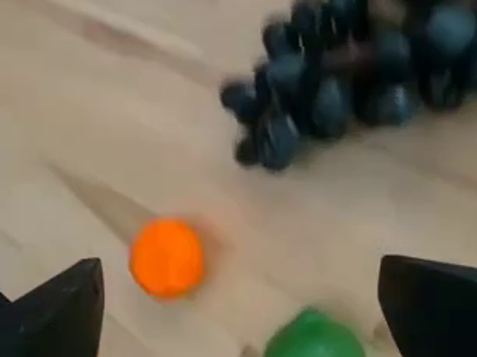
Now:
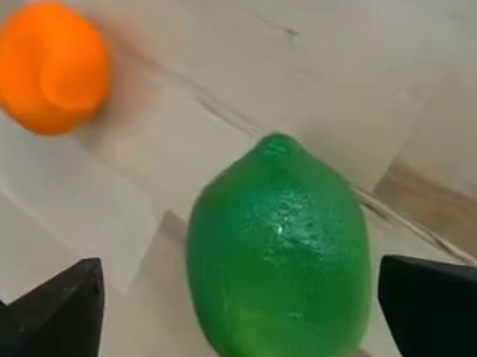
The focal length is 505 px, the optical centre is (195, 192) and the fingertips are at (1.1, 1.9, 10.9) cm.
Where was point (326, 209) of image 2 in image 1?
[344, 354]
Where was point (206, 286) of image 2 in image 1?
out of view
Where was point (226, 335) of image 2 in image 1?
out of view
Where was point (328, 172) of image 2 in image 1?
[343, 331]
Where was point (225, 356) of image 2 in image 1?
out of view
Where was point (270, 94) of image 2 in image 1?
[305, 277]
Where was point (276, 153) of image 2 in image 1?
[312, 321]
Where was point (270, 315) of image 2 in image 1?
out of view
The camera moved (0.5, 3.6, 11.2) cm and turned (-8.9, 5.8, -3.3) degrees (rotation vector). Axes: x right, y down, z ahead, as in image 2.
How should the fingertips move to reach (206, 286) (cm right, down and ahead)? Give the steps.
Match in image 1: out of view, so can't triangulate
Depth ≈ 12.7 cm
Right of the camera = (x - centre x) · depth / focal length = (206 - 195) · 12.7 / 505 = 0.3 cm
Down from the camera = (y - centre y) · depth / focal length = (286 - 192) · 12.7 / 505 = 2.4 cm
Offset = (right, down, depth) - fingertips = (0.3, 2.4, 12.7) - (1.1, 1.9, 10.9) = (-0.8, 0.5, 1.8) cm
Would the fingertips close on that exact spot? maybe
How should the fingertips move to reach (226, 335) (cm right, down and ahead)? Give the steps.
Match in image 1: out of view, so can't triangulate
Depth ≈ 12.4 cm
Right of the camera = (x - centre x) · depth / focal length = (226 - 195) · 12.4 / 505 = 0.8 cm
Down from the camera = (y - centre y) · depth / focal length = (335 - 192) · 12.4 / 505 = 3.5 cm
Offset = (right, down, depth) - fingertips = (0.8, 3.5, 12.4) - (1.1, 1.9, 10.9) = (-0.3, 1.6, 1.5) cm
Would the fingertips close on that exact spot? no
